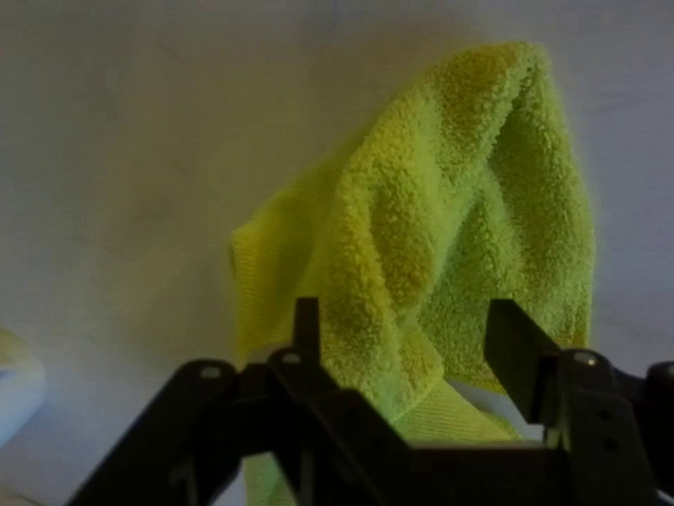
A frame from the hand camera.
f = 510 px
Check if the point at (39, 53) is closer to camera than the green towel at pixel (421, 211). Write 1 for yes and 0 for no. 0
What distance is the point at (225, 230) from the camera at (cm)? It's about 25.7 centimeters away.
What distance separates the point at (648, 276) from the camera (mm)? 214 millimeters, roughly.
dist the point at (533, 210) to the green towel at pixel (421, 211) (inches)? The distance is about 2.2 inches.
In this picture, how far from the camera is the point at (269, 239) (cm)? The camera is 20.3 centimeters from the point at (269, 239).
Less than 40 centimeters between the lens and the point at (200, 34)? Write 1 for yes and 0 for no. 1
